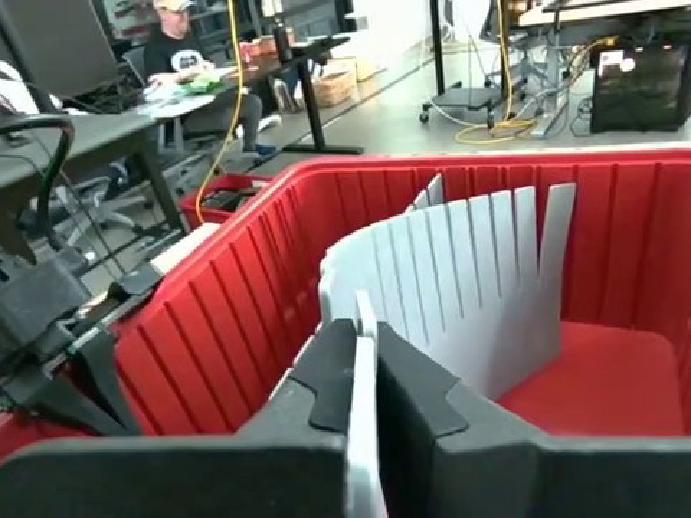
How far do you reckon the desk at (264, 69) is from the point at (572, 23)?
171 centimetres
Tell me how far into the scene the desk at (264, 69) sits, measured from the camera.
256 centimetres
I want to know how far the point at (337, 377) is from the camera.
8 centimetres
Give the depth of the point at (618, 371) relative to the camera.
38 centimetres
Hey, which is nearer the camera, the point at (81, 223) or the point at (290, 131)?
the point at (81, 223)
